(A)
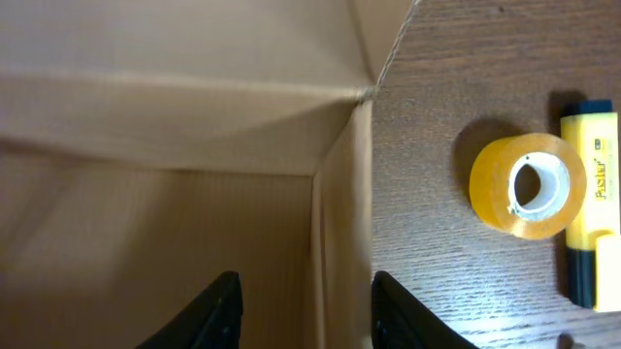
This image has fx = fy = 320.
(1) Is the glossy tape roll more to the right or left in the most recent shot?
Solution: right
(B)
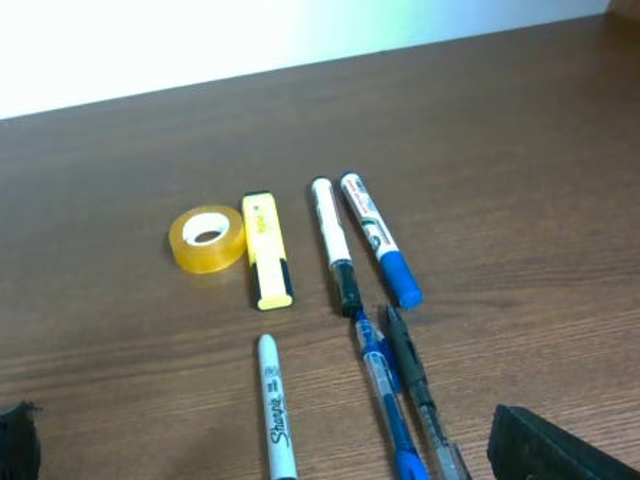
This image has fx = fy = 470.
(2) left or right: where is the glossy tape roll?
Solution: left
